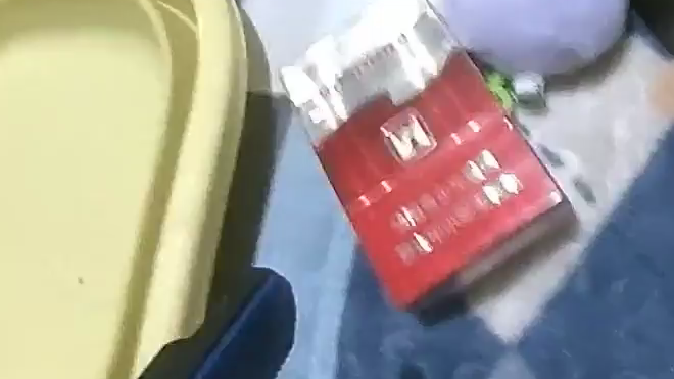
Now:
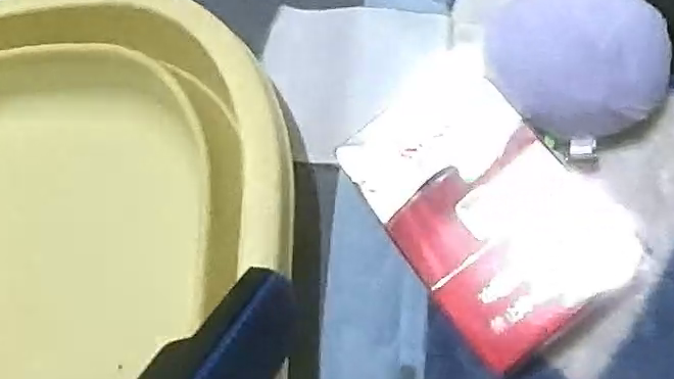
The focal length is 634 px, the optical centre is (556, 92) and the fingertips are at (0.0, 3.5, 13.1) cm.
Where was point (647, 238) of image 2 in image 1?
[591, 185]
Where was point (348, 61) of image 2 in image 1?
[321, 1]
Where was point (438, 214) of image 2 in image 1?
[366, 138]
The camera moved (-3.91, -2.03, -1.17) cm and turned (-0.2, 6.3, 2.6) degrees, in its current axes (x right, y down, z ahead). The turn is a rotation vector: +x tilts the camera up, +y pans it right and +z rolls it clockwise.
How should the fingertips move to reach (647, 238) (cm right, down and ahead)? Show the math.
In image 1: (591, 185)
Lens distortion: small
With the camera's turn undone = (591, 185) rotated by (0.2, -6.3, -2.6) degrees = (525, 183)
Parallax in x = 525 - 647 = -122 px
Pixels from centre = 525 - 556 = -31 px
Depth = (focal length * move right - pixels from centre * move ahead) / parallax = (634 * (-3.91) - (-31) * (-1.17)) / (-122) = (-2478.94 - 36.27) / (-122) = -2515.21 / (-122) = 20.6 cm
Right of the camera: about 3.1 cm
Down from the camera: about 4.9 cm
From the fingertips = (right, down, depth) - fingertips = (3.1, 4.9, 20.6) - (0.0, 3.5, 13.1) = (3.1, 1.4, 7.5) cm
Between the fingers? no
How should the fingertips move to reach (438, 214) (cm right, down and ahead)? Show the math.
In image 1: (366, 138)
Lens distortion: small
With the camera's turn undone = (366, 138) rotated by (0.2, -6.3, -2.6) degrees = (290, 148)
Parallax in x = 290 - 438 = -148 px
Pixels from centre = 290 - 556 = -266 px
Depth = (focal length * move right - pixels from centre * move ahead) / parallax = (634 * (-3.91) - (-266) * (-1.17)) / (-148) = (-2478.94 - 311.22) / (-148) = -2790.16 / (-148) = 18.9 cm
Right of the camera = (x - centre x) * depth / focal length = (438 - 556) * 18.9 / 634 = -3.5 cm
Down from the camera = (y - centre y) * depth / focal length = (214 - 92) * 18.9 / 634 = 3.6 cm
From the fingertips = (right, down, depth) - fingertips = (-3.5, 3.6, 18.9) - (0.0, 3.5, 13.1) = (-3.5, 0.1, 5.8) cm
Between the fingers? no
